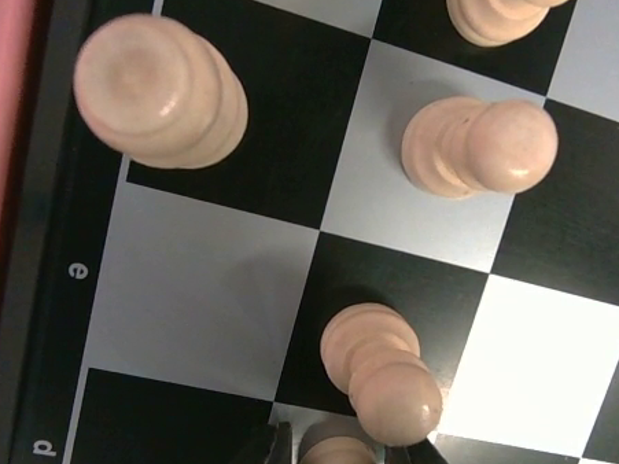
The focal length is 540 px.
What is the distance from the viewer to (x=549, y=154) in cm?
6.4

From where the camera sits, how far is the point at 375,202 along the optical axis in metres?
0.090

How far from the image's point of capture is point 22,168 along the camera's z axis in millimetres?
86

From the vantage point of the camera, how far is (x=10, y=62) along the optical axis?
0.271 ft

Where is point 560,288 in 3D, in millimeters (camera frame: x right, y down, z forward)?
(46, 10, 96)

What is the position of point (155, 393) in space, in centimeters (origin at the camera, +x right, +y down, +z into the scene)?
(-2.6, 2.8, 9.1)

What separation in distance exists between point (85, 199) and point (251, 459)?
0.154ft

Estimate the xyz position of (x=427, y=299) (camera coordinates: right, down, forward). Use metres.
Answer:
(0.021, 0.012, 0.094)

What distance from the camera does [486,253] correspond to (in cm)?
9.3

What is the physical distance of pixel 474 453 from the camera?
99mm

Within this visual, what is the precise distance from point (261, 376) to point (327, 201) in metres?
0.033

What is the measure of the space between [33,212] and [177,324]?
0.093ft

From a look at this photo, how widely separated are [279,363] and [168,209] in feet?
0.105

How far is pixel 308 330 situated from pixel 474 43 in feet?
0.179

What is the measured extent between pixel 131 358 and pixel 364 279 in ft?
0.136

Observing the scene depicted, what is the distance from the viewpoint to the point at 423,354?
9.5cm

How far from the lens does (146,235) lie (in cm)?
8.7

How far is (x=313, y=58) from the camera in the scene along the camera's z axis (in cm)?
8.6
